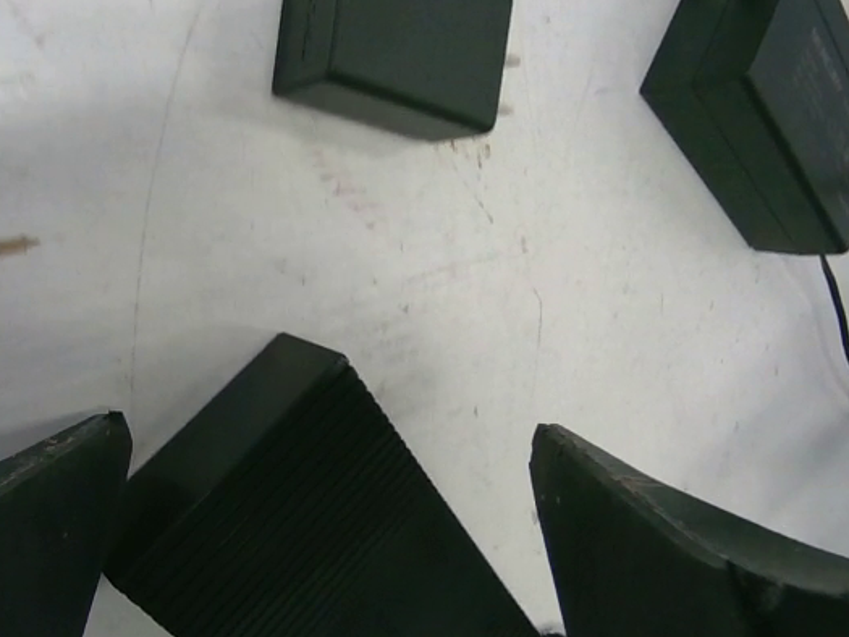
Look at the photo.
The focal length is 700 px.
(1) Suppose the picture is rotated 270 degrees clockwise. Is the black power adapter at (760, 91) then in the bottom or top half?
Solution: top
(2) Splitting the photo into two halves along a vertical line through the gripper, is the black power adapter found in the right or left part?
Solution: right
